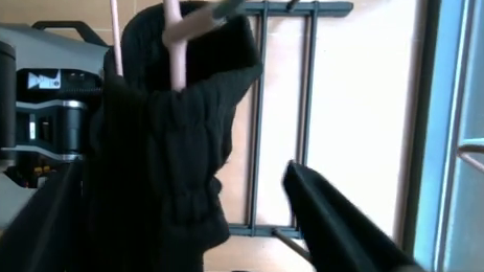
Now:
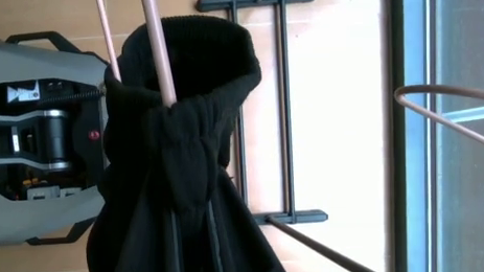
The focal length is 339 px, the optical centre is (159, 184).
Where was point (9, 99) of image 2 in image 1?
[30, 86]
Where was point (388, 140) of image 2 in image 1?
[404, 166]
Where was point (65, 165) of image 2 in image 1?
[78, 157]
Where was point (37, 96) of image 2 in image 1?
[57, 85]
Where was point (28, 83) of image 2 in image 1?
[50, 71]
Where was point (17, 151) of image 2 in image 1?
[32, 138]
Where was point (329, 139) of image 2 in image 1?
[345, 159]
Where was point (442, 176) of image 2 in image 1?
[455, 208]
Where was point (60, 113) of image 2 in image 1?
[78, 104]
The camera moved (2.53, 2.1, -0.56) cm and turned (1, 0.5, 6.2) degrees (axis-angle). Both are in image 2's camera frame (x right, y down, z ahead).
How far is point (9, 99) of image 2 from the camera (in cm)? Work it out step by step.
Same point in image 1: (30, 86)
Lens distortion: small
Without the rotation = (30, 86) rotated by (-1, -0.5, -6.2) degrees = (18, 107)
Shift in x = 18 - 9 = 9 px, too small to triangulate
Depth by eye ≈ 93.4 cm
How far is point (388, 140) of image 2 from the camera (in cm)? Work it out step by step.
Same point in image 1: (404, 166)
Lens distortion: small
Without the rotation = (404, 166) rotated by (-1, -0.5, -6.2) degrees = (396, 146)
Shift in x = 396 - 388 = 8 px, too small to triangulate
Depth by eye ≈ 115.8 cm
